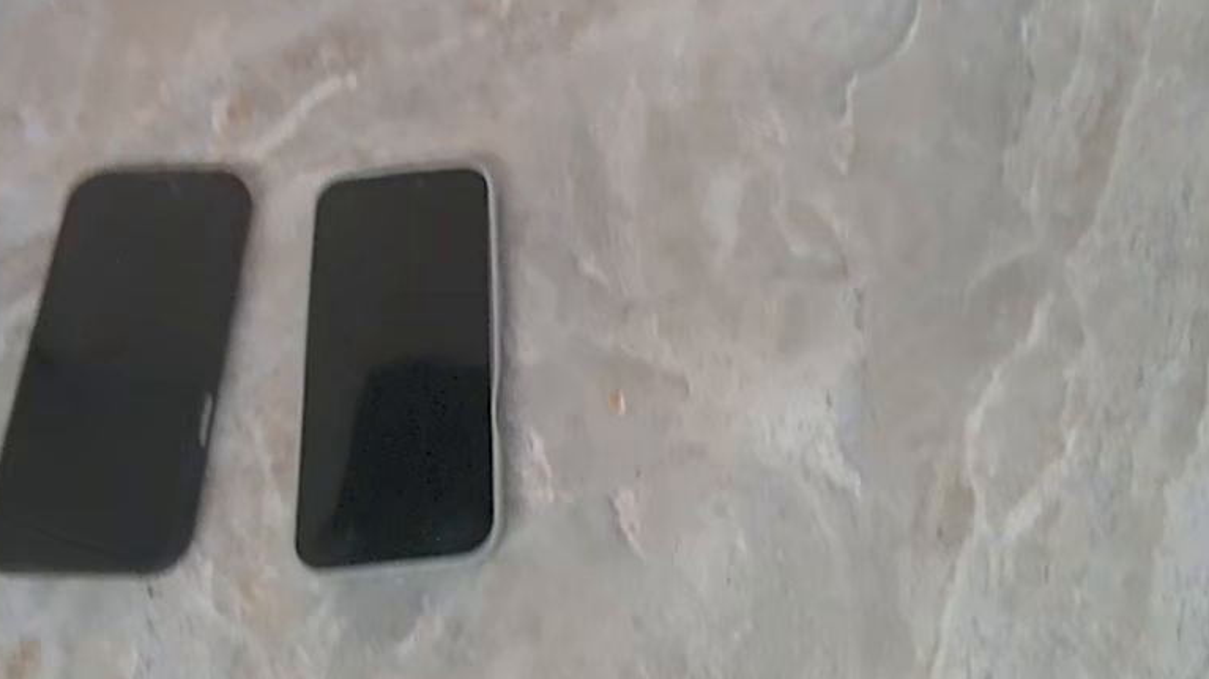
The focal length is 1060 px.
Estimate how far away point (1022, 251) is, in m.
0.417
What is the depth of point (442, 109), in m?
0.459
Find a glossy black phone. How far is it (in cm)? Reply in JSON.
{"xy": [394, 474], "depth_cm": 38.2}
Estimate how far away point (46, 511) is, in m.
0.379
